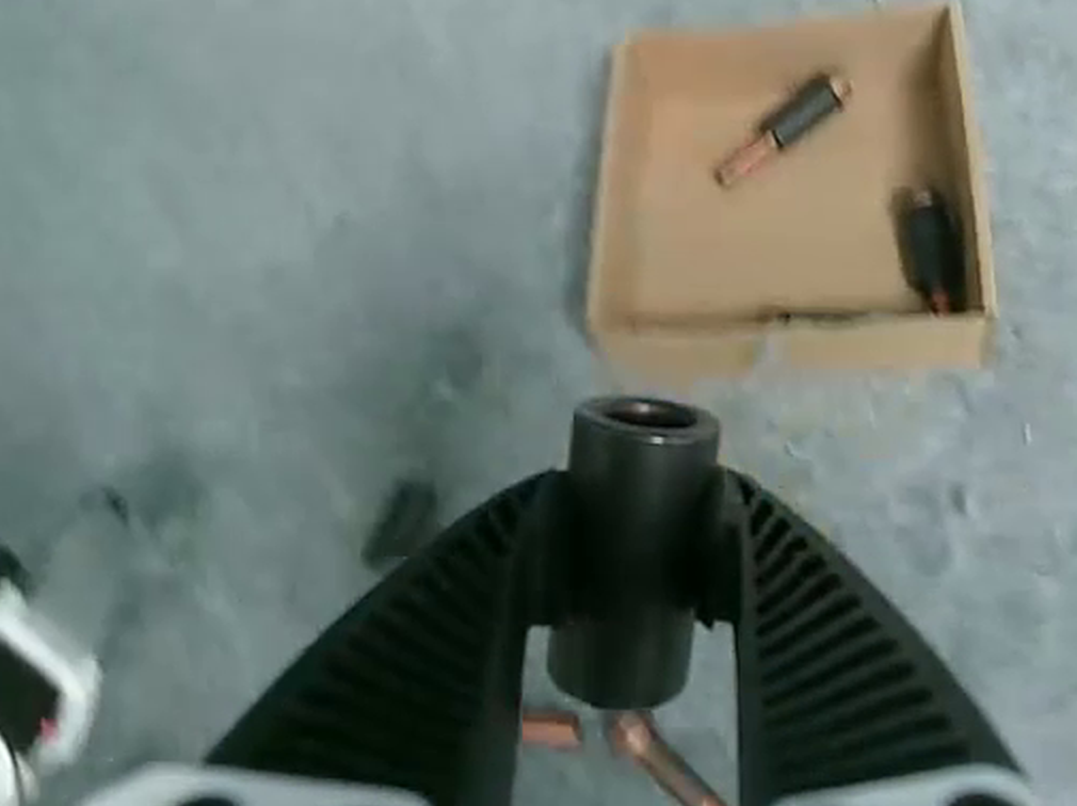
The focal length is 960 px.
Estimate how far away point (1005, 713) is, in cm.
32.4
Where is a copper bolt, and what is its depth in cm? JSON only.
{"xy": [632, 734], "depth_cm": 33.4}
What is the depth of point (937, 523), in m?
0.36
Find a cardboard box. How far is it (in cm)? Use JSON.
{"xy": [779, 265], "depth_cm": 41.7}
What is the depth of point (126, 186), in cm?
51.8
